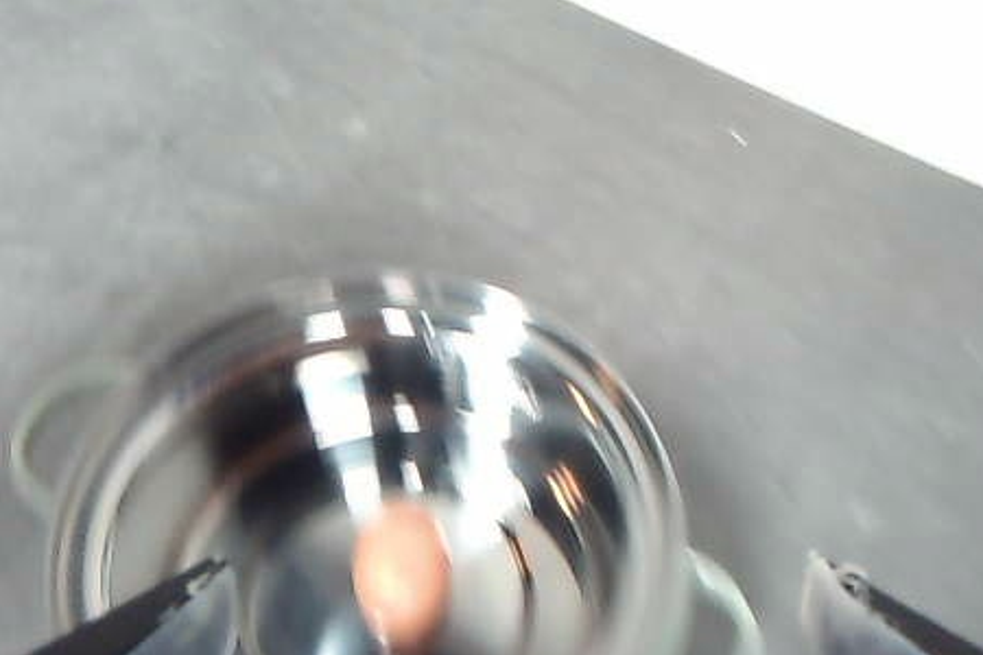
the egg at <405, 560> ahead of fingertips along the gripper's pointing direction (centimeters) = 23.3
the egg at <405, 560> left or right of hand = left
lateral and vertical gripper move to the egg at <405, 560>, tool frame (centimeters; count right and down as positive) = -5.4, 13.5
